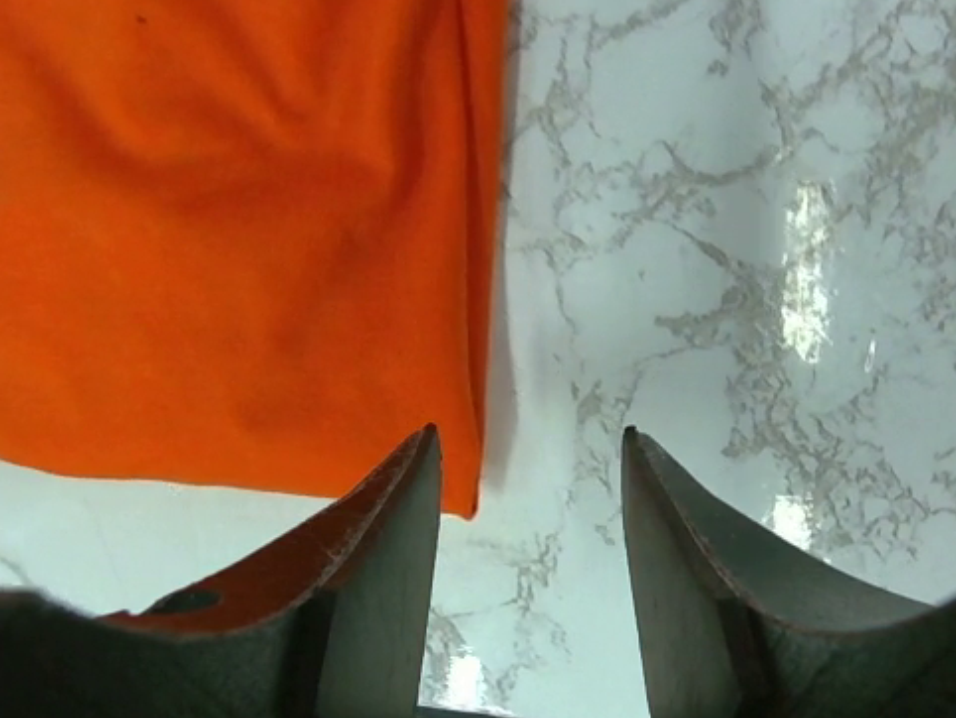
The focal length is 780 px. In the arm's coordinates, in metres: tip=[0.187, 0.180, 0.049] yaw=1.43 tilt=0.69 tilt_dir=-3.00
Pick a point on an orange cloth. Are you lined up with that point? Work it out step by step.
Orange cloth: at (207, 82)
Going straight down, the gripper lands at: (567, 395)
Offset right in the image ≈ -0.075 m
Offset up in the image ≈ 0.072 m
Image right, in the arm's axes = (cos(yaw), sin(yaw)) = (cos(1.43), sin(1.43)) = (0.140, 0.990)
Image up, in the arm's axes = (-sin(yaw), cos(yaw)) = (-0.990, 0.140)
Move = offset right × image right + offset up × image up = -0.075 × (0.140, 0.990) + 0.072 × (-0.990, 0.140) = (-0.082, -0.064) m
Goal = tip + move = (0.187, 0.180) + (-0.082, -0.064) = (0.105, 0.116) m
Distance to move = √((-0.082)² + (-0.064)²) = 0.104 m
Lined up (within 0.02 m)? 0.104 ≥ 0.02, so no
